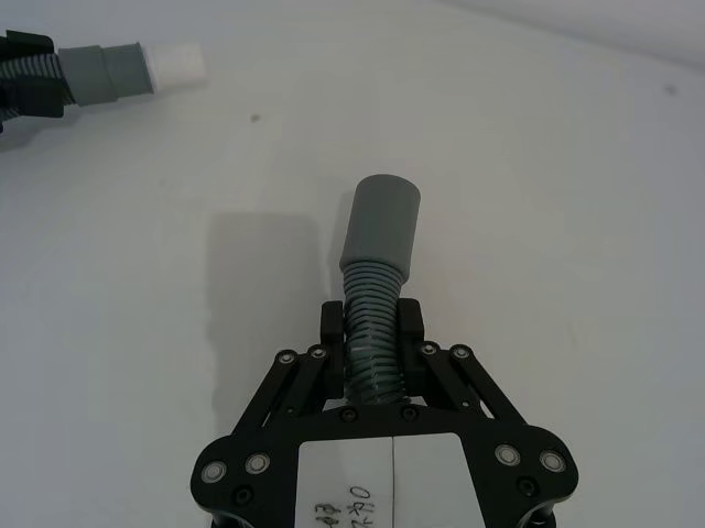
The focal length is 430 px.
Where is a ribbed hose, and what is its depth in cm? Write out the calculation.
Location: (370, 283)
Edges: (346, 333), (395, 332)
Apparent span = √((395 - 346)² + (333 - 332)²) = 49 px
Actual span ≈ 1.9 cm
Distance = focal length · actual span / apparent span = 430 · 1.9 / 49 = 16.7 cm
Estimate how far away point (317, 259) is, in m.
0.202
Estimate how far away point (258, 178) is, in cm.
21.9
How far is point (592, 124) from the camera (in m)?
0.262
